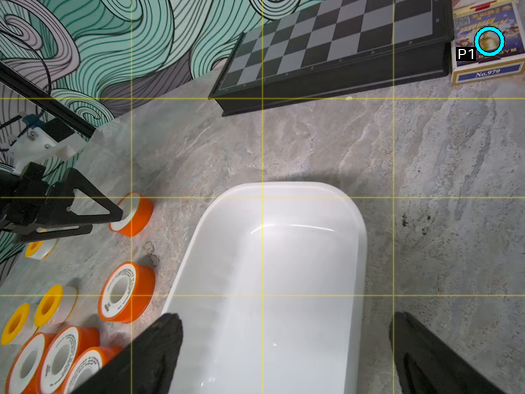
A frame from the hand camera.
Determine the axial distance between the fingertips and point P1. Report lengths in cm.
21.9
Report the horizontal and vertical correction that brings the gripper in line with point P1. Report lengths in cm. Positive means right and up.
(21.7, 11.9)
